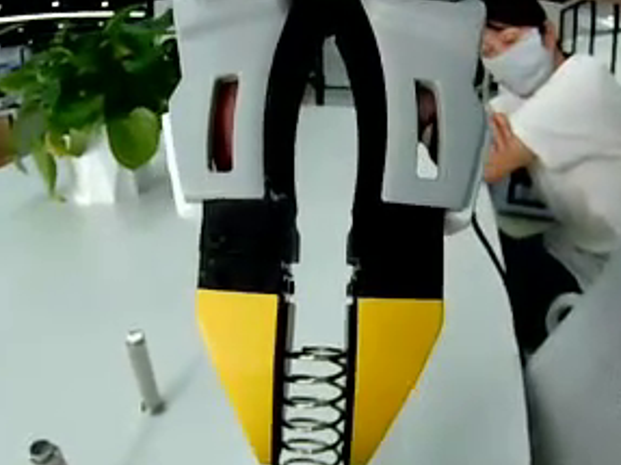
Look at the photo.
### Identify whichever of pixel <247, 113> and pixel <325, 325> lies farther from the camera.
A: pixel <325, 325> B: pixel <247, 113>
A

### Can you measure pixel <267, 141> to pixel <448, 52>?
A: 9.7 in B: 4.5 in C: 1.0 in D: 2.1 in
D

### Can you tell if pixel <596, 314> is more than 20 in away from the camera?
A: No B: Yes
A

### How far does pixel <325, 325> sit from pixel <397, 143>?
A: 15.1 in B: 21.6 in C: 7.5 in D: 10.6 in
D

